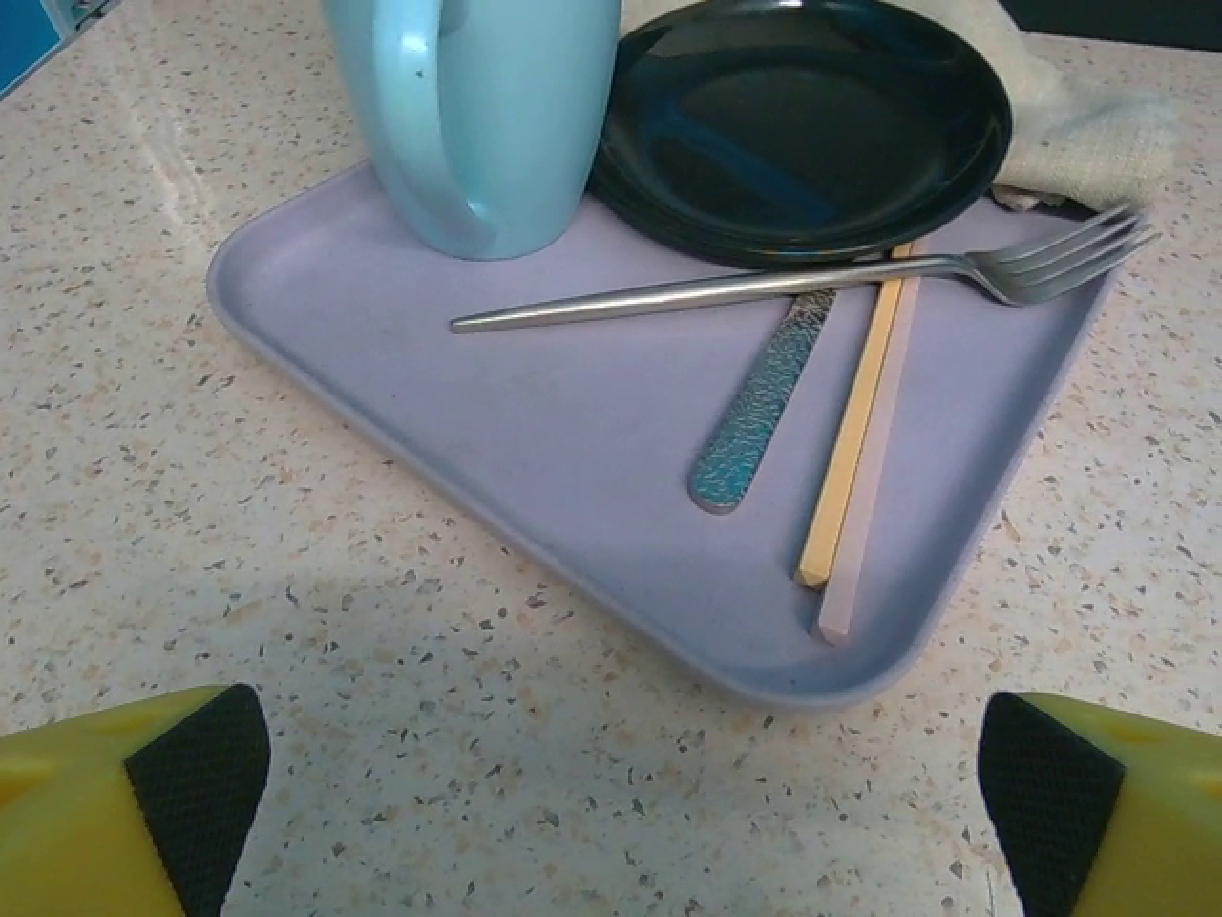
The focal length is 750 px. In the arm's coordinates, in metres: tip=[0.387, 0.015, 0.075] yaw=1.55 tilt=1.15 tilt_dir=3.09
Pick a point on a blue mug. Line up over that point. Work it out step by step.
Blue mug: at (478, 96)
Going straight down, the gripper lands at: (593, 843)
Offset right in the image ~ -0.037 m
Offset up in the image ~ 0.155 m
Image right, in the arm's axes = (cos(yaw), sin(yaw)) = (cos(1.55), sin(1.55)) = (0.021, 1.000)
Image up, in the arm's axes = (-sin(yaw), cos(yaw)) = (-1.000, 0.021)
Move = offset right * image right + offset up * image up = -0.037 * (0.021, 1.000) + 0.155 * (-1.000, 0.021) = (-0.156, -0.034) m
Goal = tip + move = (0.387, 0.015) + (-0.156, -0.034) = (0.231, -0.019) m
Length of the move = sqrt((-0.156)**2 + (-0.034)**2) = 0.160 m
Already lined up (within 0.02 m)? 0.160 >= 0.02, so no
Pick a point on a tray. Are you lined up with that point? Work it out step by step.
Tray: at (562, 430)
Going straight down, the gripper lands at: (593, 843)
Offset right in the image ~ -0.012 m
Offset up in the image ~ 0.099 m
Image right, in the arm's axes = (cos(yaw), sin(yaw)) = (cos(1.55), sin(1.55)) = (0.021, 1.000)
Image up, in the arm's axes = (-sin(yaw), cos(yaw)) = (-1.000, 0.021)
Move = offset right * image right + offset up * image up = -0.012 * (0.021, 1.000) + 0.099 * (-1.000, 0.021) = (-0.099, -0.010) m
Goal = tip + move = (0.387, 0.015) + (-0.099, -0.010) = (0.288, 0.005) m
Length of the move = sqrt((-0.099)**2 + (-0.010)**2) = 0.100 m
Lined up (within 0.02 m)? 0.100 >= 0.02, so no
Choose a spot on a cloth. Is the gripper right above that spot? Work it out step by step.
Cloth: at (1093, 144)
Going straight down, the gripper lands at: (593, 843)
Offset right in the image ~ 0.162 m
Offset up in the image ~ 0.210 m
Image right, in the arm's axes = (cos(yaw), sin(yaw)) = (cos(1.55), sin(1.55)) = (0.021, 1.000)
Image up, in the arm's axes = (-sin(yaw), cos(yaw)) = (-1.000, 0.021)
Move = offset right * image right + offset up * image up = 0.162 * (0.021, 1.000) + 0.210 * (-1.000, 0.021) = (-0.207, 0.166) m
Goal = tip + move = (0.387, 0.015) + (-0.207, 0.166) = (0.180, 0.181) m
Length of the move = sqrt((-0.207)**2 + 0.166**2) = 0.265 m
Lined up (within 0.02 m)? 0.265 >= 0.02, so no
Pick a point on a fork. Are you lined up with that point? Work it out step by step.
Fork: at (1033, 272)
Going straight down, the gripper lands at: (593, 843)
Offset right in the image ~ 0.139 m
Offset up in the image ~ 0.171 m
Image right, in the arm's axes = (cos(yaw), sin(yaw)) = (cos(1.55), sin(1.55)) = (0.021, 1.000)
Image up, in the arm's axes = (-sin(yaw), cos(yaw)) = (-1.000, 0.021)
Move = offset right * image right + offset up * image up = 0.139 * (0.021, 1.000) + 0.171 * (-1.000, 0.021) = (-0.168, 0.143) m
Goal = tip + move = (0.387, 0.015) + (-0.168, 0.143) = (0.219, 0.158) m
Length of the move = sqrt((-0.168)**2 + 0.143**2) = 0.221 m
Lined up (within 0.02 m)? 0.221 >= 0.02, so no
